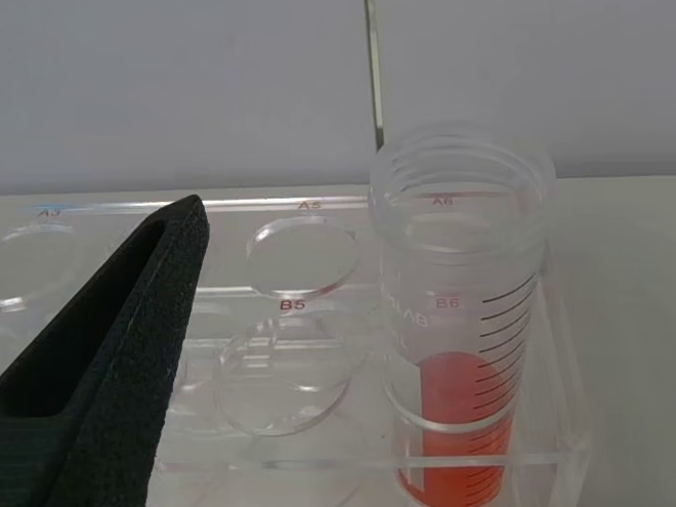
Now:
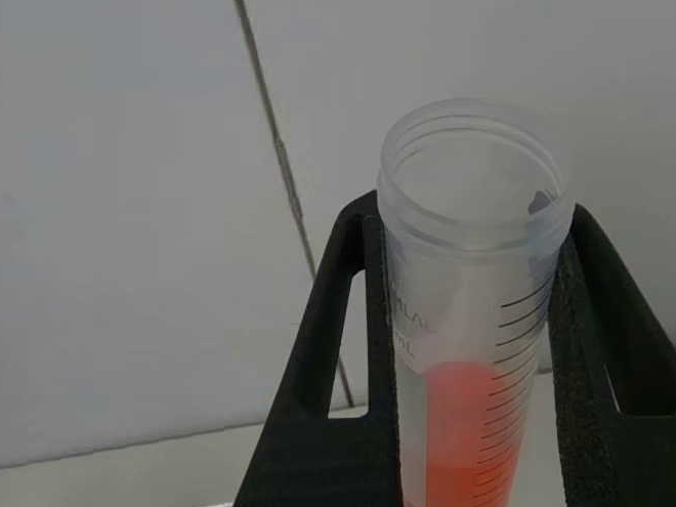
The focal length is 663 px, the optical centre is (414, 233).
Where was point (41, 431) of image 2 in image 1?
out of view
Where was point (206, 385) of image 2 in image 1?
[168, 112]
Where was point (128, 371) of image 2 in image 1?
[58, 66]
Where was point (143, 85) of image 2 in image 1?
out of view
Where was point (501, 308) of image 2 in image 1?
moved
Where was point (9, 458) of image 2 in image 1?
out of view
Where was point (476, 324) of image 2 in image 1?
moved
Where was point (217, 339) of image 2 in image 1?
[189, 30]
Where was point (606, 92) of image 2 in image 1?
out of view
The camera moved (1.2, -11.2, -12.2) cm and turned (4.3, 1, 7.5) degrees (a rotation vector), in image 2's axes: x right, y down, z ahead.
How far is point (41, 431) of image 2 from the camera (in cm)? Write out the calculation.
Same point in image 1: out of view, so can't triangulate
Depth: about 42.2 cm
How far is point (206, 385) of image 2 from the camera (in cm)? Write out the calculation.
Same point in image 1: (168, 112)
Lens distortion: small
Corrected for the turn = (168, 112) rotated by (-4.3, -1, -7.5) degrees = (147, 196)
Disparity in y = 196 - 385 = -189 px
Pixels from centre = 196 - 233 = -37 px
Depth = (focal length * move down - pixels from centre * move ahead) / disparity = (663 * (-11.2) - (-37) * (-12.2)) / (-189) = (-7425.6 - 451.4) / (-189) = -7877 / (-189) = 41.7 cm
